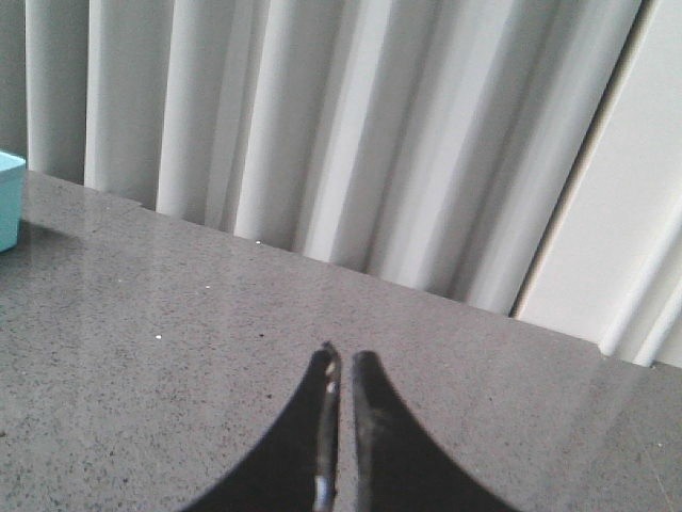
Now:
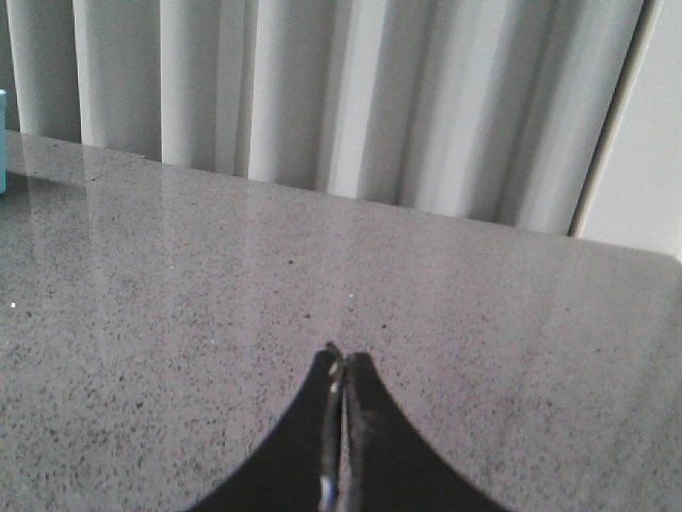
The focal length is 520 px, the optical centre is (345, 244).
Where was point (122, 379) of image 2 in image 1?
[112, 454]
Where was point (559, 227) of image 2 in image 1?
[502, 309]
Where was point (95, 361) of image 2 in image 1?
[91, 434]
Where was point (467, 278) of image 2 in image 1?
[412, 361]
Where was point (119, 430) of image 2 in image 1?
[109, 504]
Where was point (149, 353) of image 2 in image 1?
[135, 429]
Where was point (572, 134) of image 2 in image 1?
[520, 232]
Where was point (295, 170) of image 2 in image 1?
[277, 230]
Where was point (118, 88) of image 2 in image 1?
[123, 141]
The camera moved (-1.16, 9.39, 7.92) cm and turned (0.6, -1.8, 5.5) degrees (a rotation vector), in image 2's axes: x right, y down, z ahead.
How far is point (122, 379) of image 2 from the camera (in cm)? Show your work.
Same point in image 1: (112, 454)
Lens distortion: small
Without the rotation = (112, 454) rotated by (-0.6, 1.8, -5.5) degrees = (151, 478)
Disparity in y = 478 - 379 = 99 px
Pixels from centre = 478 - 244 = 234 px
Depth = (focal length · move down - pixels from centre · move ahead) / disparity = (520 · 9.39 - 234 · 7.92) / 99 = (4882.8 - 1853.28) / 99 = 3029.52 / 99 = 30.6 cm
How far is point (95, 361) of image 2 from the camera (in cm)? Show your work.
Same point in image 1: (91, 434)
Lens distortion: small
Without the rotation = (91, 434) rotated by (-0.6, 1.8, -5.5) degrees = (129, 460)
Disparity in y = 460 - 361 = 99 px
Pixels from centre = 460 - 244 = 216 px
Depth = (focal length · move down - pixels from centre · move ahead) / disparity = (520 · 9.39 - 216 · 7.92) / 99 = (4882.8 - 1710.72) / 99 = 3172.08 / 99 = 32.0 cm
